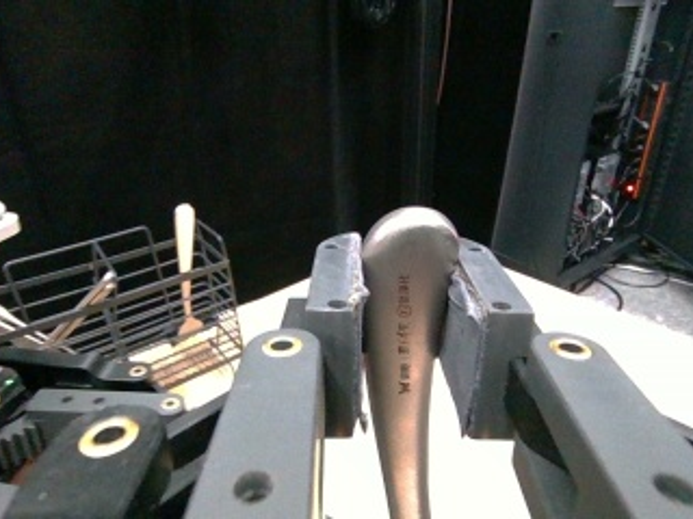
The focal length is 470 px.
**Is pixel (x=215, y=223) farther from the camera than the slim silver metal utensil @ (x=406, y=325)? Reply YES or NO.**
YES

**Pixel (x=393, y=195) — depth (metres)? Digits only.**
1.615

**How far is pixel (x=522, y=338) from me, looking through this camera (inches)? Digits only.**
2.9

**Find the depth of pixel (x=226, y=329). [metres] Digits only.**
0.519

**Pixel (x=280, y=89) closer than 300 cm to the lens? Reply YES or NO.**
YES

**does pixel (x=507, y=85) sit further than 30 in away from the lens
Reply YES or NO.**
YES

